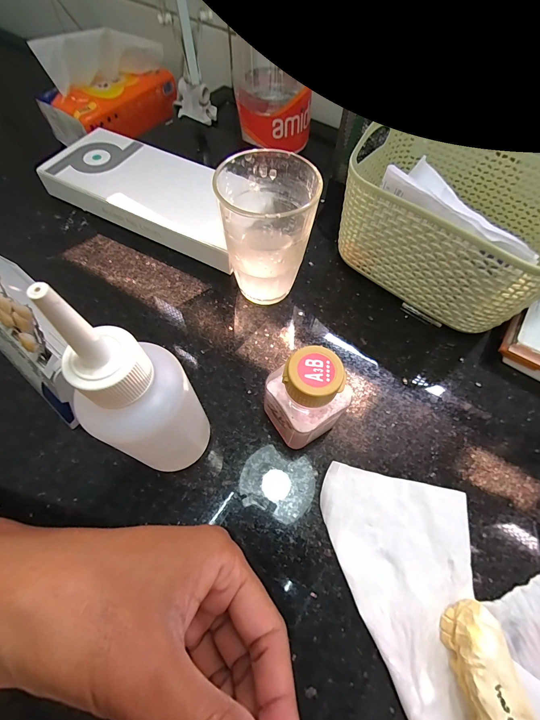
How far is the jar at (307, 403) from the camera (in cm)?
19.0
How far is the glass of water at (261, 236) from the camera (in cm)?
23.5
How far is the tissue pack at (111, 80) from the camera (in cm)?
45.1
